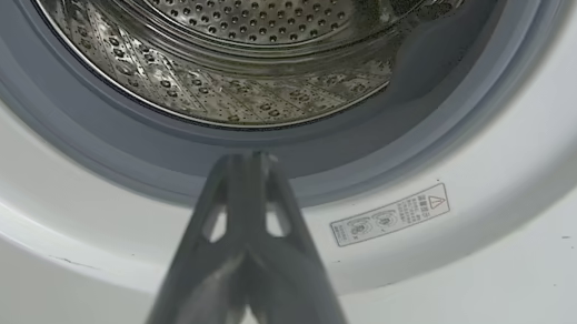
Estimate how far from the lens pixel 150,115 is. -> 15.7 inches.
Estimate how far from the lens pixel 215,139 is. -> 15.7 inches.
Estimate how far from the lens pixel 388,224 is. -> 15.3 inches.
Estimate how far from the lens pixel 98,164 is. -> 14.1 inches.
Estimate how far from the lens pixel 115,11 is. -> 26.4 inches.
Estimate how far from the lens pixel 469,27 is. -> 12.8 inches.
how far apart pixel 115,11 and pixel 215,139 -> 14.2 inches.
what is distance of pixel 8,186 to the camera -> 14.7 inches.
